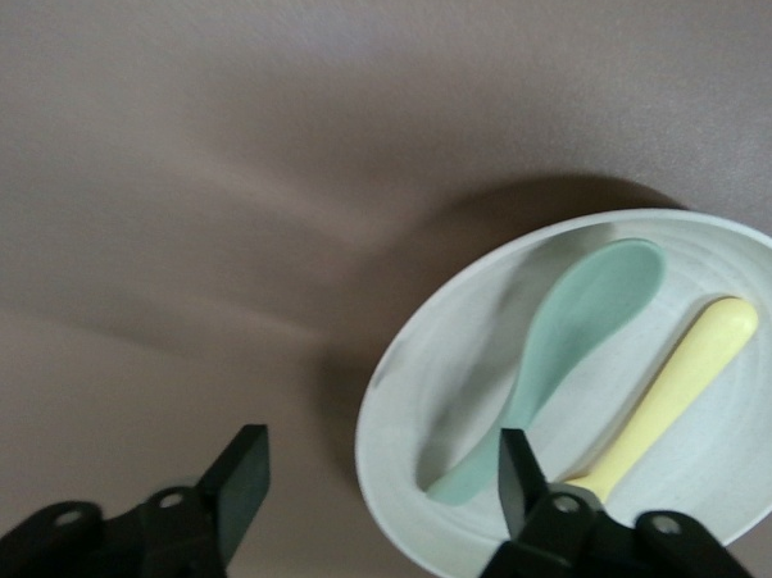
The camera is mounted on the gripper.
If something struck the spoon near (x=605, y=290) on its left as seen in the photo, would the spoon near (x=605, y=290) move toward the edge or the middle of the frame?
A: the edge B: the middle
A
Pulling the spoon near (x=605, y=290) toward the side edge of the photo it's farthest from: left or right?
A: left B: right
A
